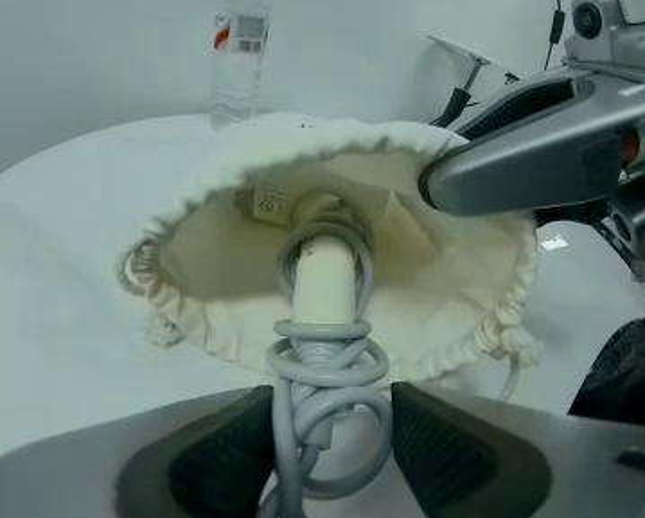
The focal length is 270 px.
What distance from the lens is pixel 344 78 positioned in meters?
0.435

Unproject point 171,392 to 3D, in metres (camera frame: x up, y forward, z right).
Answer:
(-0.070, 0.125, -0.080)

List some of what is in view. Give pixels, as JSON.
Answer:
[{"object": "coiled grey cord", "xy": [329, 400]}]

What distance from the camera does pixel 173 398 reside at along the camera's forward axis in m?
0.123

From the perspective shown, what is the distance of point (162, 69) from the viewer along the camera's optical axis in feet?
1.049

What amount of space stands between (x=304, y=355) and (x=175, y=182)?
22.9 centimetres

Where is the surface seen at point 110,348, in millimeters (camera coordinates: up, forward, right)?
(-51, 130, -122)

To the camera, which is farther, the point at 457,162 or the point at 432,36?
the point at 432,36

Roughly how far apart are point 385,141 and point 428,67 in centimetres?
53.6

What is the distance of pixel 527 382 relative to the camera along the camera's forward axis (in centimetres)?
17.8

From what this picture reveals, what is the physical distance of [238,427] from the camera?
0.068 meters

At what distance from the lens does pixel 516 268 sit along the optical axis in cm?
12.1

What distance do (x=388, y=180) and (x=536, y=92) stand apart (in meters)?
0.091

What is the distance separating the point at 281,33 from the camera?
34.8cm

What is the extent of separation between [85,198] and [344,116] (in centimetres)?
44.7

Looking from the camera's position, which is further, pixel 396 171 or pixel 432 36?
pixel 432 36

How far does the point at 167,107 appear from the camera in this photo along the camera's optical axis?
1.186ft

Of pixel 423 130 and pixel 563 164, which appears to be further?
pixel 423 130
